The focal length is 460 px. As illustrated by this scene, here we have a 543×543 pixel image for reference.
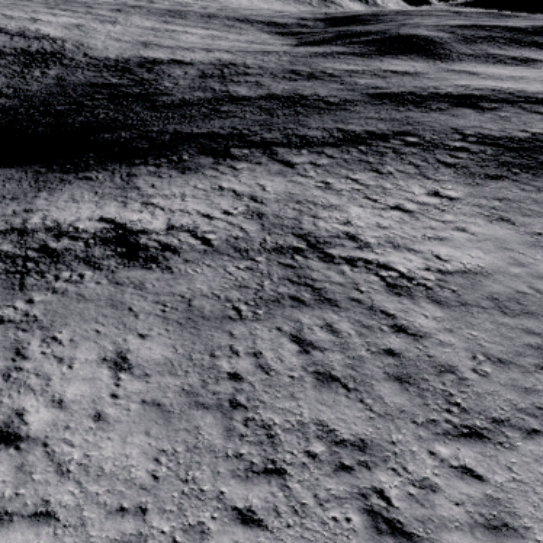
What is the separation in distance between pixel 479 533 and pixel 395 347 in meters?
5.52

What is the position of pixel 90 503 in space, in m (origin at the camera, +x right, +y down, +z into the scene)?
(-3.26, 4.25, 8.72)

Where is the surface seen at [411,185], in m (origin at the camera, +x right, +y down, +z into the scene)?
(7.96, -4.83, 25.65)

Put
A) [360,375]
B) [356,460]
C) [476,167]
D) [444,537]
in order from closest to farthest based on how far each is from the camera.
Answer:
1. [444,537]
2. [356,460]
3. [360,375]
4. [476,167]

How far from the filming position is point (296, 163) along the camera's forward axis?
31.2 metres

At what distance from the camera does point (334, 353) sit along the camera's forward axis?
1230 centimetres

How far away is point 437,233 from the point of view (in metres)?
19.4

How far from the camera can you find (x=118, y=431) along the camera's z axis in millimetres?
10405

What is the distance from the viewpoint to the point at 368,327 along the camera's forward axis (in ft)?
43.6

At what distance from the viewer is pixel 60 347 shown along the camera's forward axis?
46.0 ft

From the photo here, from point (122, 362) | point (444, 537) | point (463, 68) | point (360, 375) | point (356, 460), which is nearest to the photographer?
point (444, 537)

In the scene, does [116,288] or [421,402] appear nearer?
[421,402]

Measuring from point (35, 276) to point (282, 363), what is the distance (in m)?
12.1

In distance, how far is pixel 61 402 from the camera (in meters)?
11.6

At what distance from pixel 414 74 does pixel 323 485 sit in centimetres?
6374

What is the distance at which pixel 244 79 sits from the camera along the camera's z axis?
61.1m

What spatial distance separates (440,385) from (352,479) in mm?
3559

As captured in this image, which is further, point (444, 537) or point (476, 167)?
point (476, 167)

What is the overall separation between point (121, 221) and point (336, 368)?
55.0 ft

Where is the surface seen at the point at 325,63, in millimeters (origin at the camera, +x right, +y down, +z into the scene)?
(8759, -32105, 72768)

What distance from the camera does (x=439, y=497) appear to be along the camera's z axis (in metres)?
7.94

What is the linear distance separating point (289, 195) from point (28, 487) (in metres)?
19.2

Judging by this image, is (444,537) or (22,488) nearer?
(444,537)
